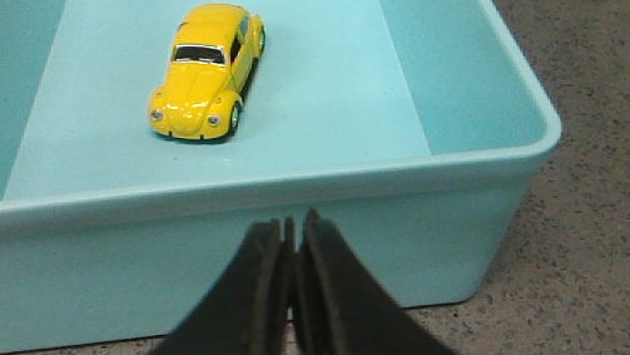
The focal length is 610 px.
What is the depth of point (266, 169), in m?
0.315
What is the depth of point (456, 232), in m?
0.215
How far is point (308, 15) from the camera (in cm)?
40.9
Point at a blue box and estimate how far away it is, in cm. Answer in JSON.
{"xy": [51, 225], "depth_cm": 18.8}
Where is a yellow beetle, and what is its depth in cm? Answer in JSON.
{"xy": [218, 45], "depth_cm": 33.0}
